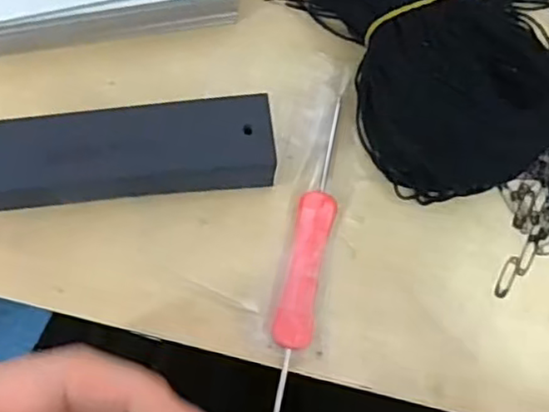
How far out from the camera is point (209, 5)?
0.293 metres

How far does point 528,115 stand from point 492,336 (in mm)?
91

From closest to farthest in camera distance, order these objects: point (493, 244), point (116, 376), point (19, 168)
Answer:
point (116, 376) < point (19, 168) < point (493, 244)

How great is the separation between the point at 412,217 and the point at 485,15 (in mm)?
91

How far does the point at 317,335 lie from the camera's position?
0.889 feet

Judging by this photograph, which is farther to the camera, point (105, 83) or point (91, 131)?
point (105, 83)

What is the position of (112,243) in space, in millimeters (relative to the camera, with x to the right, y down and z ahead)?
(-68, 16, 274)

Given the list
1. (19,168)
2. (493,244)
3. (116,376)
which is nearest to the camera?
(116,376)

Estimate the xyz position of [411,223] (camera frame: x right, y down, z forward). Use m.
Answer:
(0.059, 0.007, 0.289)

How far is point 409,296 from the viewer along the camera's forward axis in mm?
280

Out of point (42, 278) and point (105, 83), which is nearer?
point (42, 278)

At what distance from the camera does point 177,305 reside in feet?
0.898

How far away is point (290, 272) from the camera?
0.896ft

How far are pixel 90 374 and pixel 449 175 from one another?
16.0cm

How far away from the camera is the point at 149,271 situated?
27.5cm

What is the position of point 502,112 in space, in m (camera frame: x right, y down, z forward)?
(0.089, -0.037, 0.260)

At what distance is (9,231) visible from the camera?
273mm

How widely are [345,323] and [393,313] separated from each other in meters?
0.021

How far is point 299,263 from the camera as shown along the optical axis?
274mm

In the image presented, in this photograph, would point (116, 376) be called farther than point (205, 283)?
No

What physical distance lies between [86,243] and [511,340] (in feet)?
0.588

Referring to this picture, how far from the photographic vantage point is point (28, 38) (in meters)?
0.282

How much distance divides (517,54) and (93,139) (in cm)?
17.7
